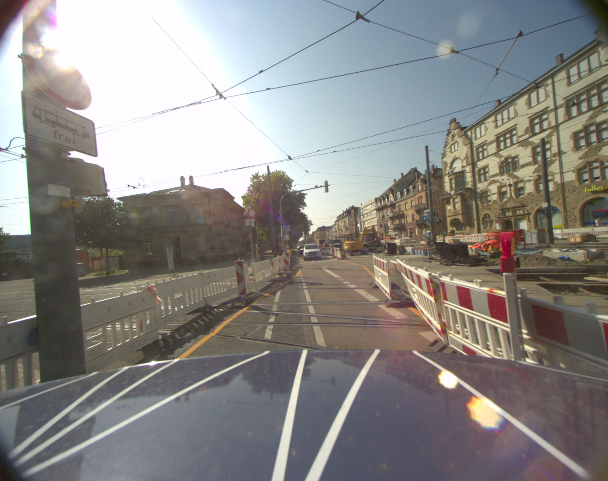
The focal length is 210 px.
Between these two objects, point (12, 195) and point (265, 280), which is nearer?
point (12, 195)

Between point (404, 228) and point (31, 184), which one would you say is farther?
point (404, 228)

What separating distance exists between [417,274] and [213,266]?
20.5m

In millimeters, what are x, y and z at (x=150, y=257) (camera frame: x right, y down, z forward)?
(-21192, 2019, 29171)

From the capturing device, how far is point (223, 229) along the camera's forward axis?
30345 millimetres

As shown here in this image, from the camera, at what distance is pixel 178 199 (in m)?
29.5

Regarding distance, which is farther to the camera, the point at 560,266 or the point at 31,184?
the point at 560,266

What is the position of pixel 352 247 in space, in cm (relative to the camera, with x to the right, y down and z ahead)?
(517, 55, 2343)

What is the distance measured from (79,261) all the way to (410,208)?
6218 cm

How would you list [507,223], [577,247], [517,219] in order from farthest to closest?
[507,223]
[517,219]
[577,247]

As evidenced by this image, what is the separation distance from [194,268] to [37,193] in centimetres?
2467

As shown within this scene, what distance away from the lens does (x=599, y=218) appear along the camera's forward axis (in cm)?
2143

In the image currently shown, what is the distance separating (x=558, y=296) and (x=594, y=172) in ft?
93.1

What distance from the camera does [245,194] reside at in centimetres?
4511

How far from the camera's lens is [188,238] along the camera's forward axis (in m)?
29.5

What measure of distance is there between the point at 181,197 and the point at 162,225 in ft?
15.3

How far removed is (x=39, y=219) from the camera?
2.18m

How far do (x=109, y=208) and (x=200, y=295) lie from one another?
25.5 metres

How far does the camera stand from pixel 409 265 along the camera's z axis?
1448 centimetres

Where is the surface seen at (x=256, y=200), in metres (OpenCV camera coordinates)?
(-8.91, -7.64, 38.92)

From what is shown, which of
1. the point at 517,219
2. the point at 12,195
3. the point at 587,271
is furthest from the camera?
the point at 517,219

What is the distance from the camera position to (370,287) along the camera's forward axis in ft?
28.7

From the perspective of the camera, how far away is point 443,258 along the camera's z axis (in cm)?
1225
